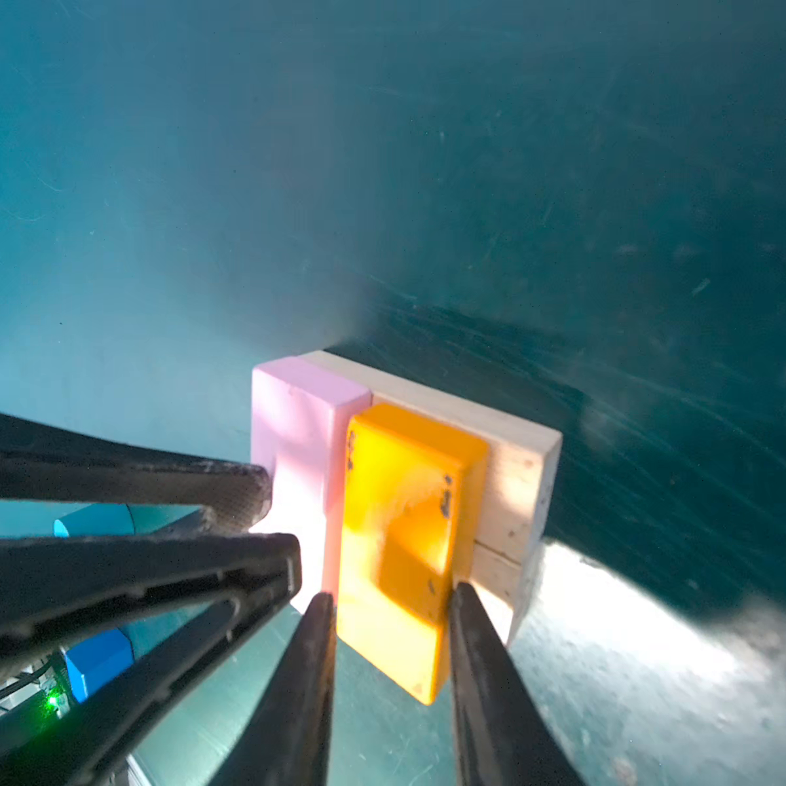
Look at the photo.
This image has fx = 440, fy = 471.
finger-to-orange bar at pixel (401, 518) gap (inches): 0.8
